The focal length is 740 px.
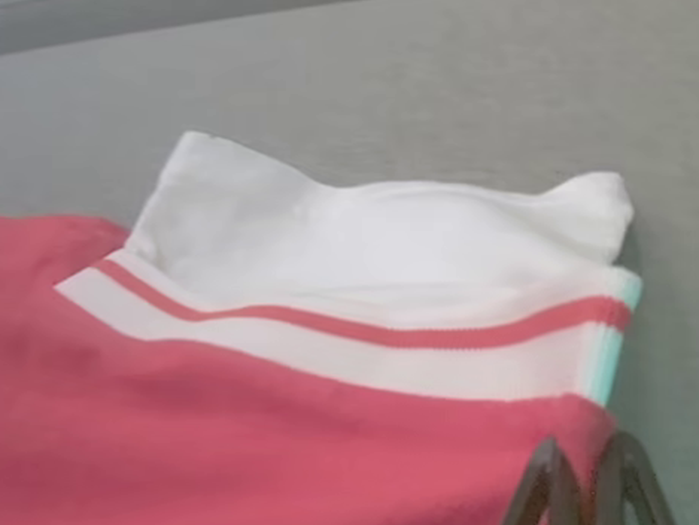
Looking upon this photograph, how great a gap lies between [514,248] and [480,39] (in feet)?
0.472

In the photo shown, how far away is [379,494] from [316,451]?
2.4 cm

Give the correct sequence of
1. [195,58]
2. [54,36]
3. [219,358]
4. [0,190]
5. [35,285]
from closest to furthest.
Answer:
[219,358], [35,285], [0,190], [195,58], [54,36]

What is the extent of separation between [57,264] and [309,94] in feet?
0.357

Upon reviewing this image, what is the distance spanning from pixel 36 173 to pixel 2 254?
66 millimetres

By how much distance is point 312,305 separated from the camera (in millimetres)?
191

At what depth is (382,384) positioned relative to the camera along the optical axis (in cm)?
16.4

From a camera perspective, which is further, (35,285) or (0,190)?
(0,190)

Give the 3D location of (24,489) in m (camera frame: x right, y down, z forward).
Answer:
(-0.067, 0.049, 0.174)

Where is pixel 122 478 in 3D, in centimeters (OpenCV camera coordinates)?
(-4.7, 4.6, 16.9)

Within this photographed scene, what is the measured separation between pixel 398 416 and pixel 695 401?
2.66 inches

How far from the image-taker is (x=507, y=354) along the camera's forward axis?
157 millimetres

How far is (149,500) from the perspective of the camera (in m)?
0.163

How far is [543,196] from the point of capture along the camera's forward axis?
0.691ft

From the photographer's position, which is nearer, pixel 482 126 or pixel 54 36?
pixel 482 126

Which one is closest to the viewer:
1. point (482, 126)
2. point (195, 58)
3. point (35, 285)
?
point (35, 285)

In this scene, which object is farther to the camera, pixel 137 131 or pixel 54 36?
pixel 54 36

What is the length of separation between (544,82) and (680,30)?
6.1cm

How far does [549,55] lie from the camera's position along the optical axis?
27.7cm

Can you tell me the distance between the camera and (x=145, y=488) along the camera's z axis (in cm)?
16.5

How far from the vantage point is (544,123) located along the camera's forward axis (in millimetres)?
245

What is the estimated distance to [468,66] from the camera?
0.286 m

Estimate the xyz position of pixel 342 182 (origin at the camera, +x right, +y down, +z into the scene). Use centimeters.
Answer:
(-0.1, -2.4, 24.6)
